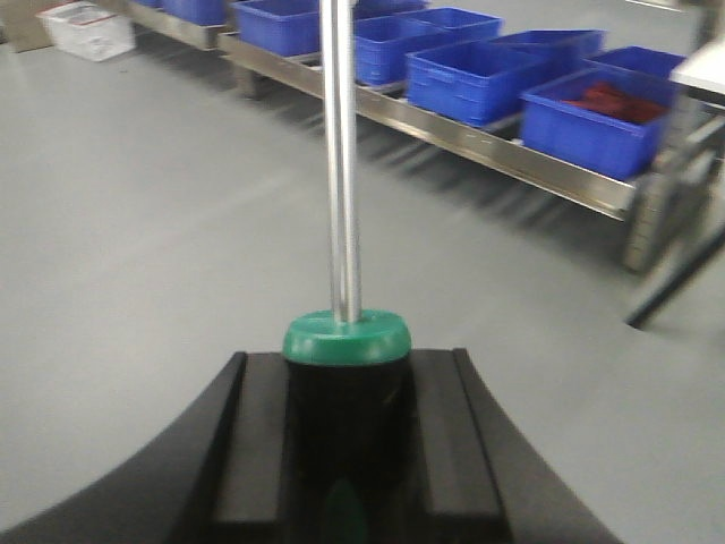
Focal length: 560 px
Operator: Pixel 410,120 closer than pixel 619,316? Yes or no?
Robot: No.
Operator: Between pixel 31,288 and pixel 192,101, what's closest to the camera?
Robot: pixel 31,288
Operator: Quick one: depth of pixel 105,280? Give it in feet. Number only.
Robot: 6.0
